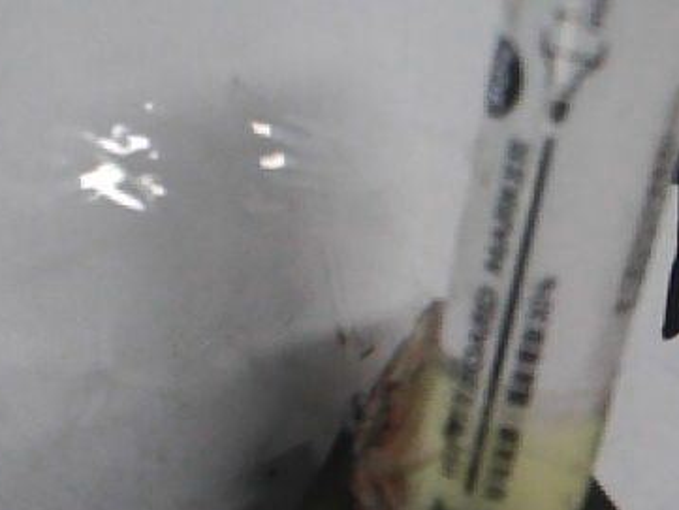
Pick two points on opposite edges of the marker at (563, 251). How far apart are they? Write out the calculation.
Real span ≈ 1.5 cm
Opposite edges: (462, 223), (643, 274)
Apparent span = √((643 − 462)² + (274 − 223)²) = 188 px
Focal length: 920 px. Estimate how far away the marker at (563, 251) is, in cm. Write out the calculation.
Distance from the camera = focal length × real span ÷ apparent span = 920 × 1.5 ÷ 188 = 7.3 cm
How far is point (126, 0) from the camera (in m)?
0.102
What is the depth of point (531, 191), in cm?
7.0
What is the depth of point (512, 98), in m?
0.069
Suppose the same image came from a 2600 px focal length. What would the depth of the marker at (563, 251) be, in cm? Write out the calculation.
Distance from the camera = focal length × real span ÷ apparent span = 2600 × 1.5 ÷ 188 = 20.7 cm
